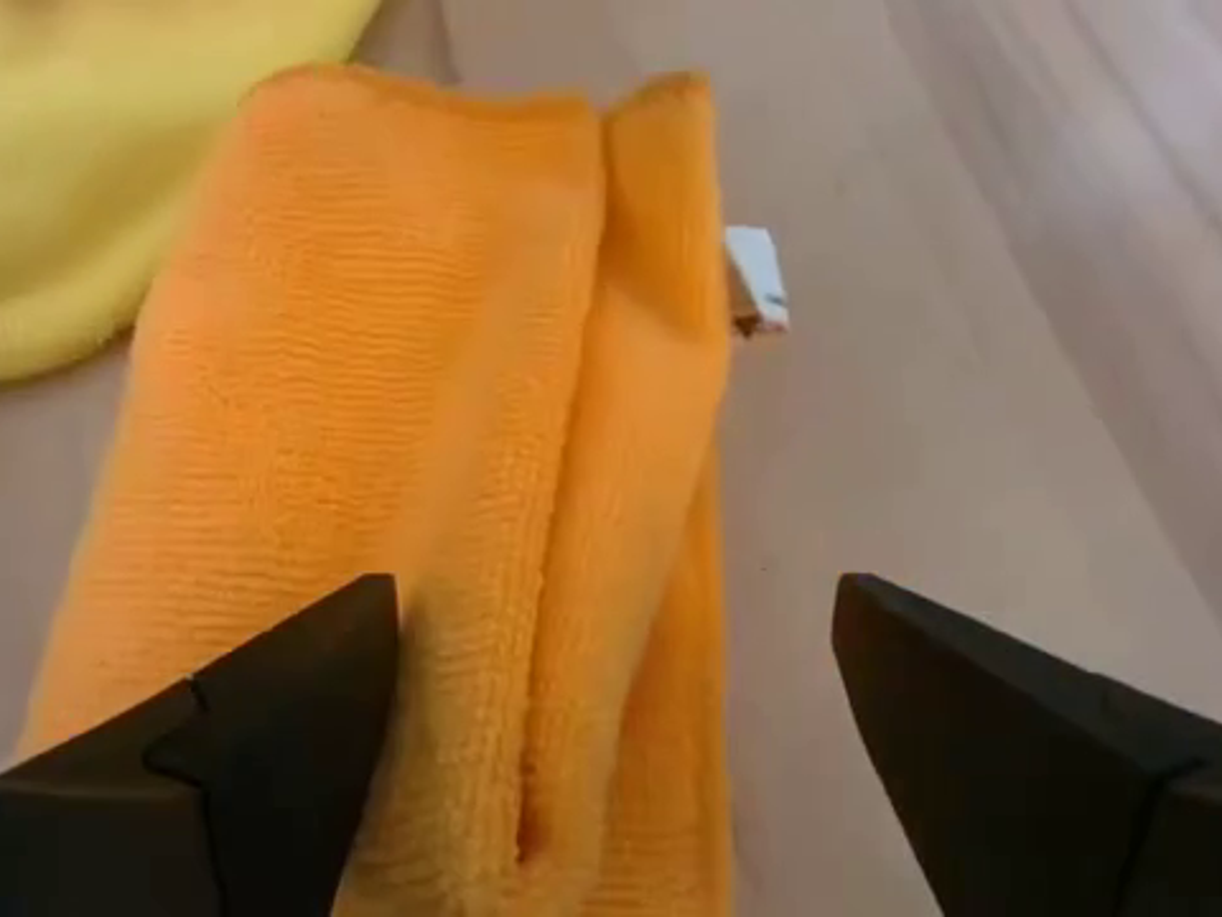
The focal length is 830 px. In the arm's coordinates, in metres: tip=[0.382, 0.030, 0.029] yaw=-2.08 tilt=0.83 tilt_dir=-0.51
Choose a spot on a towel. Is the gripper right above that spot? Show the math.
Towel: pixel (431, 459)
Spot straight below the gripper: (630, 609)
Offset right in the image ≈ -0.030 m
Offset up in the image ≈ 0.025 m
Image right, in the arm's axes = (cos(yaw), sin(yaw)) = (cos(-2.08), sin(-2.08)) = (-0.487, -0.873)
Image up, in the arm's axes = (-sin(yaw), cos(yaw)) = (0.873, -0.487)
Move = offset right * image right + offset up * image up = -0.030 * (-0.487, -0.873) + 0.025 * (0.873, -0.487) = (0.036, 0.014) m
Target = tip + move = (0.382, 0.030) + (0.036, 0.014) = (0.418, 0.044) m
Distance to move = sqrt(0.036^2 + 0.014^2) = 0.039 m
Lined up (within 0.02 m)? 0.039 >= 0.02, so no
